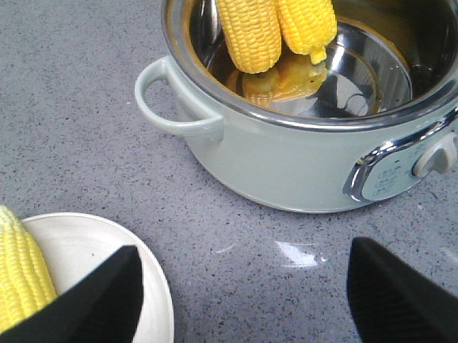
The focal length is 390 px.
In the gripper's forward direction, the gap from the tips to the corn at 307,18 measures 10.0 inches.
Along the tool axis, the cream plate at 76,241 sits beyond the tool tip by 7.4 inches.
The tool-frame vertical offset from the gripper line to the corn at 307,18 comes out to 2.7 inches up.
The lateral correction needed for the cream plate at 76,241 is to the left.
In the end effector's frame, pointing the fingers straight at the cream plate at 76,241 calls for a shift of 5.4 inches left and 4.2 inches down.
